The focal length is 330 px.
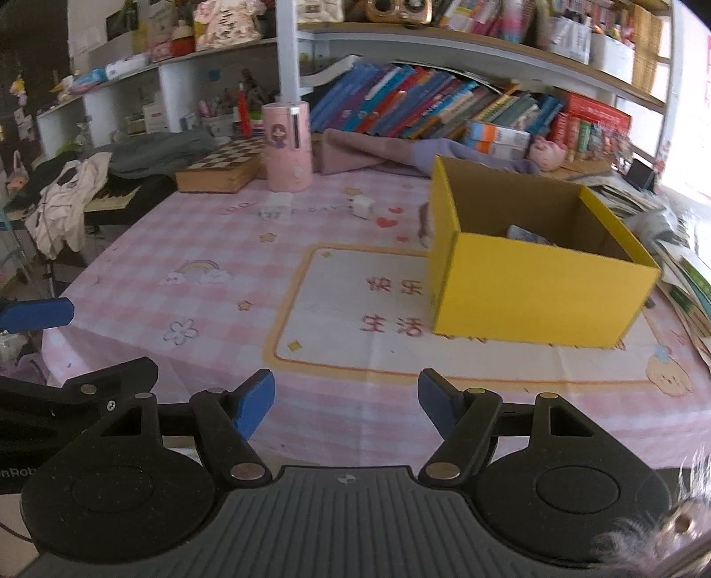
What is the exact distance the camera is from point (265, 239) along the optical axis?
459mm

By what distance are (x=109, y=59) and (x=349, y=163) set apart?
1122 millimetres

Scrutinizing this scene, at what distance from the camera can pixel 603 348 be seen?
297mm

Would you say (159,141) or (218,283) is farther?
(159,141)

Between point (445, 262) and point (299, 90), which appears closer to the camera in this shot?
point (445, 262)

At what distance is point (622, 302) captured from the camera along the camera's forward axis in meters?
0.253

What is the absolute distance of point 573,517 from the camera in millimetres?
37

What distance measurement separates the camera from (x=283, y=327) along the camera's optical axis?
1.093 feet

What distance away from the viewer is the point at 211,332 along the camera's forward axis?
327mm

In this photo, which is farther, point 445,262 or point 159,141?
point 159,141

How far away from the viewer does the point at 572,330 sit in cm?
29.0

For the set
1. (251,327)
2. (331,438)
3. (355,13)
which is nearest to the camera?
(331,438)

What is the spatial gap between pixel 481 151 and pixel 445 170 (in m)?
0.345

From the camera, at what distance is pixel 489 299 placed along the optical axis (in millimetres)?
284

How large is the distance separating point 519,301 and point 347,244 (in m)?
0.244

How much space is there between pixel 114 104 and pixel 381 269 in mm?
1243

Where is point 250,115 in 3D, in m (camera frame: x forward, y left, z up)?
(0.762, 0.247, 0.477)

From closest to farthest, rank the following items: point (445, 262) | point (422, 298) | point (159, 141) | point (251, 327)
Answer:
point (445, 262), point (251, 327), point (422, 298), point (159, 141)

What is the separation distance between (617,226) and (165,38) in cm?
110.0

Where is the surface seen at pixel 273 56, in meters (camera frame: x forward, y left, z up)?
(0.813, 0.219, 0.741)

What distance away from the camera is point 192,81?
817mm

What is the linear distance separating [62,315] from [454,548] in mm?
232

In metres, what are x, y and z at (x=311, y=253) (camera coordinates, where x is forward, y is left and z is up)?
(0.433, 0.043, 0.056)
